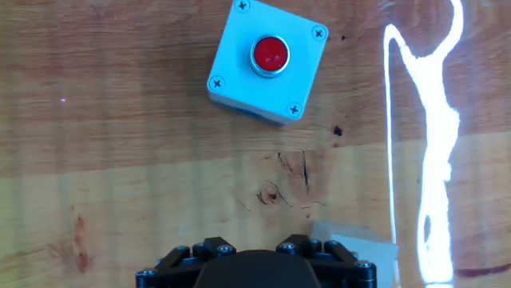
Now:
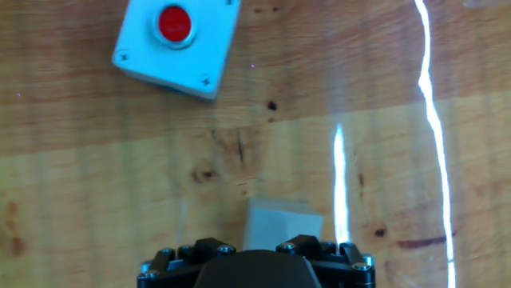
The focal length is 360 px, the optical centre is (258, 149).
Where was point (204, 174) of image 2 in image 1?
[270, 196]
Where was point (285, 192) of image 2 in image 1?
[347, 217]
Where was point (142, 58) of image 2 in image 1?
[235, 84]
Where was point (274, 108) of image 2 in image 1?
[339, 133]
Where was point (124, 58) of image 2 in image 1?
[217, 84]
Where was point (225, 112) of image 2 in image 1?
[292, 135]
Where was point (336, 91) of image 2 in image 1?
[401, 119]
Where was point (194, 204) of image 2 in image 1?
[258, 226]
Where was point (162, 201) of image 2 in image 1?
[227, 221]
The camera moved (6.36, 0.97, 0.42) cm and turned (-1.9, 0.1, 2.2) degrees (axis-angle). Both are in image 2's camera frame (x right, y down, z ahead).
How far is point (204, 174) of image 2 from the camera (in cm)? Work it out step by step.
In image 1: (270, 196)
Lens distortion: small
With the camera's turn undone = (270, 196) rotated by (1.9, -0.1, -2.2) degrees = (271, 183)
Disparity in x = 271 - 204 = 67 px
Pixels from centre = 271 - 258 = 13 px
Depth = (focal length × move right - pixels from centre × move ahead) / disparity = (360 × 6.36 - 13 × 0.42) / 67 = (2289.6 - 5.46) / 67 = 2284.14 / 67 = 34.1 cm
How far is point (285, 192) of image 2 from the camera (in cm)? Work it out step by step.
In image 1: (347, 217)
Lens distortion: small
With the camera's turn undone = (347, 217) rotated by (1.9, -0.1, -2.2) degrees = (348, 201)
Disparity in x = 348 - 285 = 63 px
Pixels from centre = 348 - 258 = 90 px
Depth = (focal length × move right - pixels from centre × move ahead) / disparity = (360 × 6.36 - 90 × 0.42) / 63 = (2289.6 - 37.8) / 63 = 2251.8 / 63 = 35.7 cm
